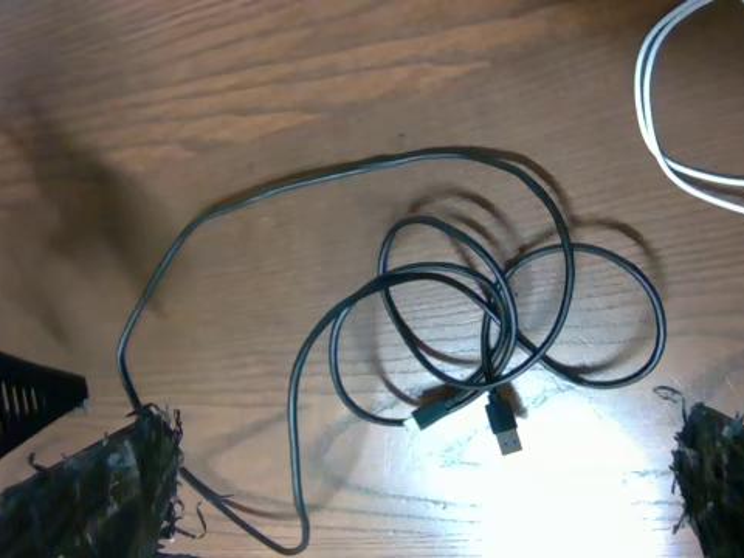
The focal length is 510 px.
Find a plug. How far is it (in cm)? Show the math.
Location: (498, 409)
Opposite edges: (493, 391), (513, 451)
Apparent span = √((513 - 493)² + (451 - 391)²) = 63 px
Physical span ≈ 3.8 cm
Depth = focal length × physical span / apparent span = 510 × 3.8 / 63 = 30.8 cm
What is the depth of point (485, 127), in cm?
28.4
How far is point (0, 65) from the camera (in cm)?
36.9
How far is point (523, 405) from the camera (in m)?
0.301
